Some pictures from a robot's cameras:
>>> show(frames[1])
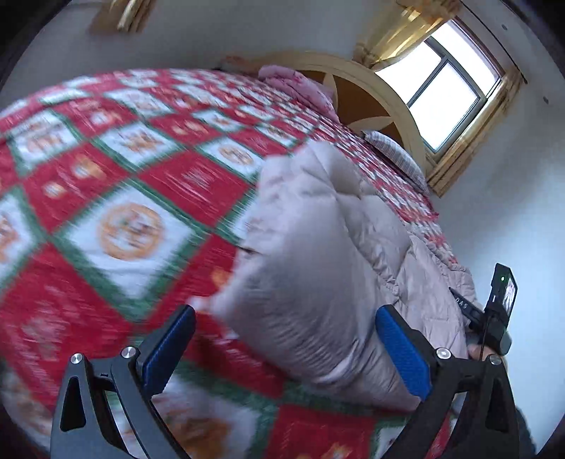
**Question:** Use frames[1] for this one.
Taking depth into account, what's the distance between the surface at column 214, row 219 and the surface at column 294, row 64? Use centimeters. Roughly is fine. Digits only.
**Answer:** 179

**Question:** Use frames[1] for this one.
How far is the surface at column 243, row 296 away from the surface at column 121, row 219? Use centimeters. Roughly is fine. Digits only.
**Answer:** 12

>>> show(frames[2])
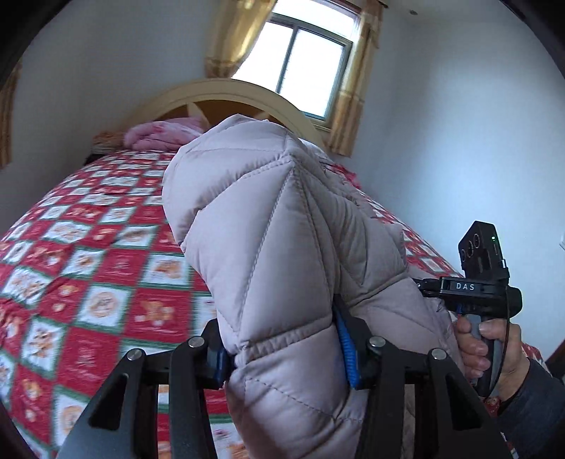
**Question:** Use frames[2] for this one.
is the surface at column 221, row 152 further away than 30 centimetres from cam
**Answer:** No.

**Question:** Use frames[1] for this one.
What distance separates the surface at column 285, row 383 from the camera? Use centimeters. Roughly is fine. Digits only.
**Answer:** 12

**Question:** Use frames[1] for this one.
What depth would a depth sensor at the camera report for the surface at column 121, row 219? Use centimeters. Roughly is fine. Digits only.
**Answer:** 13

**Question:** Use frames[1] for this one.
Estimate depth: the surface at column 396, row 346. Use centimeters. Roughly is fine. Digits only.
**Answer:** 8

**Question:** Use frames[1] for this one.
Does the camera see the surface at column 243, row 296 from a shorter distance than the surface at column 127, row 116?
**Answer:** Yes.

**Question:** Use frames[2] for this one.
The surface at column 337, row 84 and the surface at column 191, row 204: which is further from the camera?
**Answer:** surface at column 337, row 84

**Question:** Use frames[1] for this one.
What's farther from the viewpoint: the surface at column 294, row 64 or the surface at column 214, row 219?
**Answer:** surface at column 294, row 64

